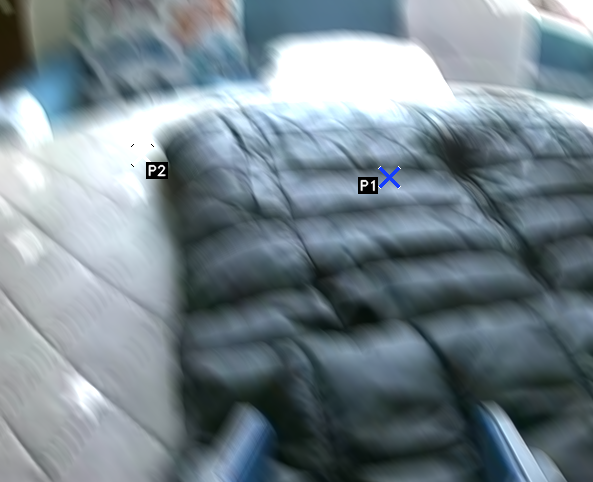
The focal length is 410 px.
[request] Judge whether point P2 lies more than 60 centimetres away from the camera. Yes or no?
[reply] No
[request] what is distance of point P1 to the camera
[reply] 29 centimetres
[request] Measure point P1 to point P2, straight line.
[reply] 24 centimetres
